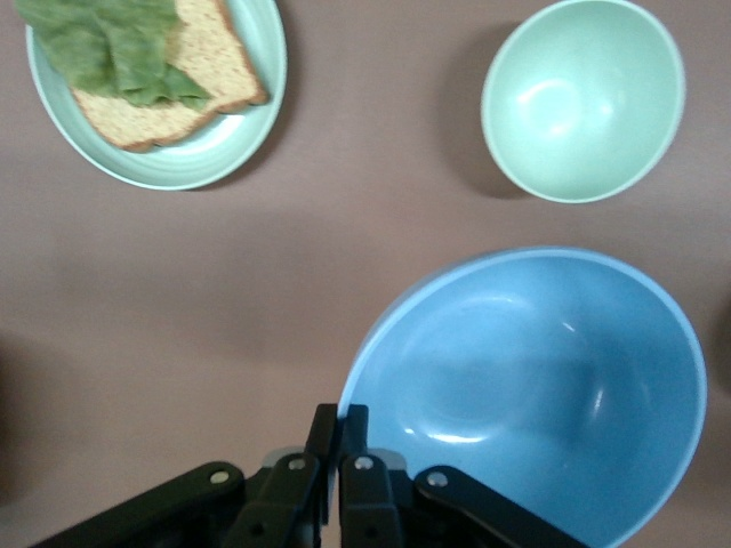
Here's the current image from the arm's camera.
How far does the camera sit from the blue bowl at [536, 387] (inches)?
7.9 in

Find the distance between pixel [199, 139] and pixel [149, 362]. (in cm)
21.7 cm

